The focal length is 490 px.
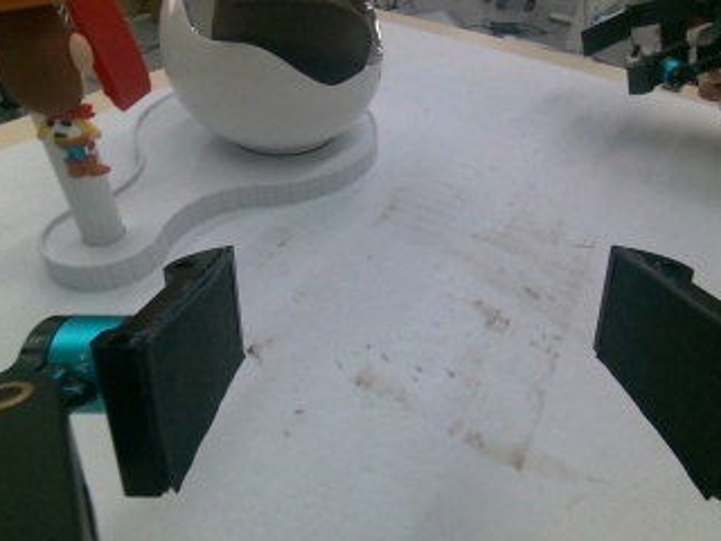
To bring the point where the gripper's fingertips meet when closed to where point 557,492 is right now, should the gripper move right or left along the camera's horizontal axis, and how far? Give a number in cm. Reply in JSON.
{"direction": "right", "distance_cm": 5.9}

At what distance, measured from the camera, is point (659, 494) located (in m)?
0.179

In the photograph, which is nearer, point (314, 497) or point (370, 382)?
point (314, 497)

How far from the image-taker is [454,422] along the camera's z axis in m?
0.197

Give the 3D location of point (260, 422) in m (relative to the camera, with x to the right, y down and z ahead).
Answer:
(-0.039, 0.059, 0.192)

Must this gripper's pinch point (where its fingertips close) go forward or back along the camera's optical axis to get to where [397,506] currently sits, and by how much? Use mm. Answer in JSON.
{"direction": "forward", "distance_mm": 58}

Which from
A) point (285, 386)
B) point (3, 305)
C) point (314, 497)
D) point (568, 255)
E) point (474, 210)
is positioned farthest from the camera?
point (474, 210)

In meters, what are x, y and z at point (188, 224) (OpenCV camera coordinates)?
(-0.095, -0.026, 0.274)

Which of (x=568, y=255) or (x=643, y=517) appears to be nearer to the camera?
(x=643, y=517)

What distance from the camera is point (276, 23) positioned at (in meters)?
0.248

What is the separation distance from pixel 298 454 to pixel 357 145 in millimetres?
220

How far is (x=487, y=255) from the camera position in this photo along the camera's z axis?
0.911 ft

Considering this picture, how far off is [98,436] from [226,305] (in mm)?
124

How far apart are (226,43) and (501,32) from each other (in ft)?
9.200

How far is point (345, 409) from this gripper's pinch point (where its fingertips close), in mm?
100

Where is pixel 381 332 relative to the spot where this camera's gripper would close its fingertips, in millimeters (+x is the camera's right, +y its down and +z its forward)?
(-3, 22, 117)

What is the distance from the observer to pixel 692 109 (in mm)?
473

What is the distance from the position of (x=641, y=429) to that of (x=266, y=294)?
0.178m

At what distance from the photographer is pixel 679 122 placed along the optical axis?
0.445 m

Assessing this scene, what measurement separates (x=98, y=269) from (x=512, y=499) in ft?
0.673

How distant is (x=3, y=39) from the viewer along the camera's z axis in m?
0.158

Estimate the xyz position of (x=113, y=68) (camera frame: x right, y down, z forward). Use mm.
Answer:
(-103, -85, 207)

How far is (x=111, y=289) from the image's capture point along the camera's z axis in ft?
0.783

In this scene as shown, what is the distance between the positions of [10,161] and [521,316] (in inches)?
12.88

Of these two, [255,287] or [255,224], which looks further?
[255,224]

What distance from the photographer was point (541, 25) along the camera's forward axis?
2.822m

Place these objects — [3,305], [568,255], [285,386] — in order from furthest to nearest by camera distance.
[568,255] > [3,305] > [285,386]
